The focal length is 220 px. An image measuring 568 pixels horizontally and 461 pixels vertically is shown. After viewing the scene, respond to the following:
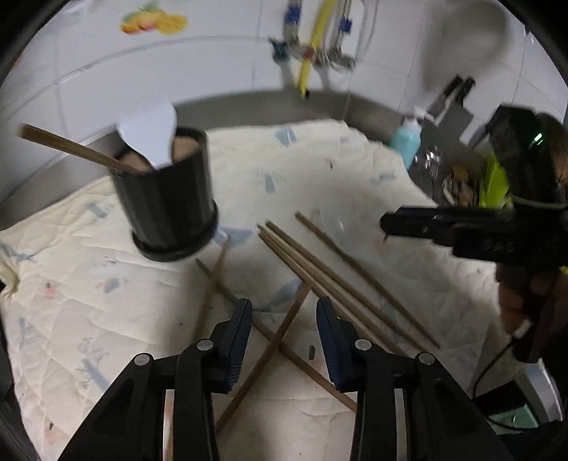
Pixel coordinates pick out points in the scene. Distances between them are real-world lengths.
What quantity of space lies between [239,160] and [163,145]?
0.175m

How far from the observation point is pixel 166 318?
0.175 metres

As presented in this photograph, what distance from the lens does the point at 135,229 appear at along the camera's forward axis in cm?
18.8

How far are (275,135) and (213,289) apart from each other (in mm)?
314

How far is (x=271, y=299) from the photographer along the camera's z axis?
0.205 m

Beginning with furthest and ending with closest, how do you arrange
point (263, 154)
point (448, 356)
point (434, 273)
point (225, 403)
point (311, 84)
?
point (311, 84) > point (263, 154) > point (434, 273) > point (448, 356) > point (225, 403)

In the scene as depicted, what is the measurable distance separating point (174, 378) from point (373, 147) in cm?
52.2

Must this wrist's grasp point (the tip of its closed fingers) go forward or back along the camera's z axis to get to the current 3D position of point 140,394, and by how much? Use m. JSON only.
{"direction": "back", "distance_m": 0.083}

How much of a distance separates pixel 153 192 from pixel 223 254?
0.337 ft

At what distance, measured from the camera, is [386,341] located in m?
0.183

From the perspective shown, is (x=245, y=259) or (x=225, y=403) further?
(x=245, y=259)

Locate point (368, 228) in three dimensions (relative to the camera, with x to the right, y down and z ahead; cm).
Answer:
(11.6, -2.4, 28.5)

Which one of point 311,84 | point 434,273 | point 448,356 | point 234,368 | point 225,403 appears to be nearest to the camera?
point 234,368

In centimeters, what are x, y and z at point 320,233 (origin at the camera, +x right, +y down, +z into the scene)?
(4.4, -1.6, 26.5)

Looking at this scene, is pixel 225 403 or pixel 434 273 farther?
pixel 434 273

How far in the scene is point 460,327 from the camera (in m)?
0.192

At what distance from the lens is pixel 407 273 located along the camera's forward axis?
0.241 m

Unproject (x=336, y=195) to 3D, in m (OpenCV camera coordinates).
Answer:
(0.079, -0.077, 0.323)

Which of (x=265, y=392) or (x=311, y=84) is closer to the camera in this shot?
(x=265, y=392)

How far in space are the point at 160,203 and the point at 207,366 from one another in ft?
0.481

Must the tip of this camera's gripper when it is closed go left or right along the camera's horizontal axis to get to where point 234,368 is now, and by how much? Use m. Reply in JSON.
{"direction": "left", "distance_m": 0.020}

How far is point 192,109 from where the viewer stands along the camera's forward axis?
0.268 m

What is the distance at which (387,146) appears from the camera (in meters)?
0.494

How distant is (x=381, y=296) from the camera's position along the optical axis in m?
0.218

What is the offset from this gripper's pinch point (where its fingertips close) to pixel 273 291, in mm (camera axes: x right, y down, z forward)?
(-11, 9, 80)

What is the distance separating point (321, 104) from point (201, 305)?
507 mm

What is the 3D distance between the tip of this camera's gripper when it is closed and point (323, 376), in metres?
0.089
